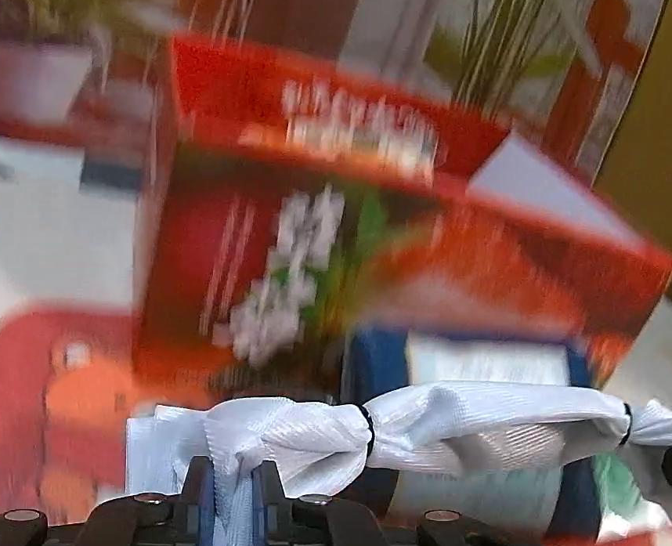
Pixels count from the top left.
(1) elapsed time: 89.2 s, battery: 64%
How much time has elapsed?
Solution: The elapsed time is 89.2 s.
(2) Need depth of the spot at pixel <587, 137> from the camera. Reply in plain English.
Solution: Seen from the camera, the spot at pixel <587, 137> lies at a depth of 68.5 cm.
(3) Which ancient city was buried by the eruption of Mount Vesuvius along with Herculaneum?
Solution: Pompeii
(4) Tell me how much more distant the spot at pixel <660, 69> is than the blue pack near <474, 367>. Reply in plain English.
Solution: The spot at pixel <660, 69> is farther from the camera than the blue pack near <474, 367> by 38.8 cm.
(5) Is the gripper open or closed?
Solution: The gripper is closed on the white item.
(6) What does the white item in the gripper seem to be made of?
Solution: It seems to be made of fabric.
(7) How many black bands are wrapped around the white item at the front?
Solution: There are two black bands around it.
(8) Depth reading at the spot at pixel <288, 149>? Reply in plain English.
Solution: The range from the camera to the spot at pixel <288, 149> is 21.3 cm.
